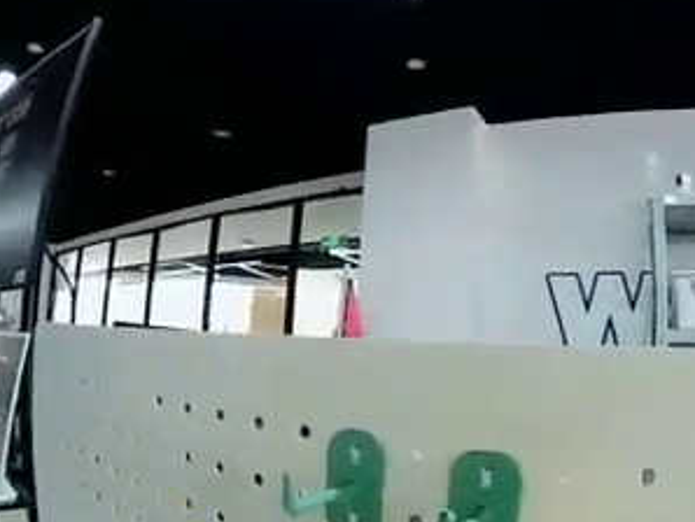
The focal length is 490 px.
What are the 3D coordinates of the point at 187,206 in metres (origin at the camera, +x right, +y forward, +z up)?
(-1.595, 4.762, 0.571)

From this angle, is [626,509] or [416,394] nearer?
[626,509]

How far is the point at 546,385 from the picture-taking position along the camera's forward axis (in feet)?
0.464

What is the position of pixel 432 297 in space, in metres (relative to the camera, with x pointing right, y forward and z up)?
(0.470, 2.695, -0.197)

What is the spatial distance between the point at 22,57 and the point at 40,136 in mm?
2807

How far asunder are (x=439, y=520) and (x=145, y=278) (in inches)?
209.41

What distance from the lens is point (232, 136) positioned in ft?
11.718

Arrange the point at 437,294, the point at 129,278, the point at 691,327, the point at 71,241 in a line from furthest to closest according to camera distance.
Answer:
the point at 71,241
the point at 129,278
the point at 437,294
the point at 691,327

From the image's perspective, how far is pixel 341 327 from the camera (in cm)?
273.7

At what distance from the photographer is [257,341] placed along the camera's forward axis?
21.1 cm

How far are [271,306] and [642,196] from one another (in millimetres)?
2963

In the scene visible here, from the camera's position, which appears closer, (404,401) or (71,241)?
(404,401)

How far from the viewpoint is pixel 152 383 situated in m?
0.252

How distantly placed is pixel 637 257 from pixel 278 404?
8.407ft

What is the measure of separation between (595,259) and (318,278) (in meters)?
2.215

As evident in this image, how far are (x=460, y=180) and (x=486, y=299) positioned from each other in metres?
0.695

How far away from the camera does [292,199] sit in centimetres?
421.0

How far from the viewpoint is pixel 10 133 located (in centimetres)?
60.3

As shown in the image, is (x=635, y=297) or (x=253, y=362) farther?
(x=635, y=297)

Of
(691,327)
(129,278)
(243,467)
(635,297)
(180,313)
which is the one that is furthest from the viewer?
(129,278)

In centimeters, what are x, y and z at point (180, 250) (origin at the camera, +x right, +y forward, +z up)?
(-169.0, 482.8, 13.0)

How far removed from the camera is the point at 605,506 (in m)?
0.122

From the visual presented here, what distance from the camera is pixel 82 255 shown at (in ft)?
18.378
